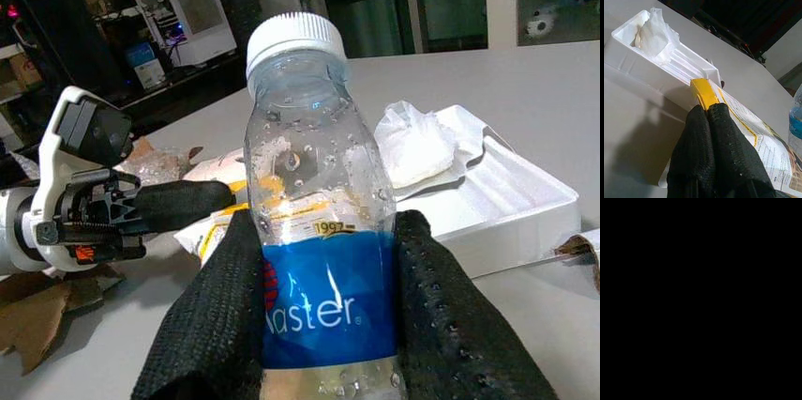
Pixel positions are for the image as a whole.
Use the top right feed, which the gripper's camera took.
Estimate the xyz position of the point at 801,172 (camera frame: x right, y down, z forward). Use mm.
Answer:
(85, 63, 149)

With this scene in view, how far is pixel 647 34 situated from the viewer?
0.185m

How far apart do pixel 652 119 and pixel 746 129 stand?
84 millimetres

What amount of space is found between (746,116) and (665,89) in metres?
0.090

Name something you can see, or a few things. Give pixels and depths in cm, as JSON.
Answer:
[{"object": "printed packet", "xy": [769, 153], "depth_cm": 12.8}]

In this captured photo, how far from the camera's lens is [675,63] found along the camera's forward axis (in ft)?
0.799

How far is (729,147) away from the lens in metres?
0.062

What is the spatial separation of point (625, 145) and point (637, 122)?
2.4cm

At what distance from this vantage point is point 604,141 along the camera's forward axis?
4.37 inches

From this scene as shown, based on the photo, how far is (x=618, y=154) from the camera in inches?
4.40

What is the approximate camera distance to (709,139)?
66mm

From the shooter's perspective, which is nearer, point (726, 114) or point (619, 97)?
point (726, 114)

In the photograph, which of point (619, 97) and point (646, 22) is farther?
point (646, 22)

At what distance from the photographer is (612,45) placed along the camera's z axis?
152 millimetres

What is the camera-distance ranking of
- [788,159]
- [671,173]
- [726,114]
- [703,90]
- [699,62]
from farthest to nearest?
[699,62], [788,159], [703,90], [726,114], [671,173]

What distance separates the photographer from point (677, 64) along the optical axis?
0.247 metres

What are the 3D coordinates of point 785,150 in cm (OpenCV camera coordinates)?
(7.3, 4.6, 15.3)

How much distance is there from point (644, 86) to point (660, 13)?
90 mm
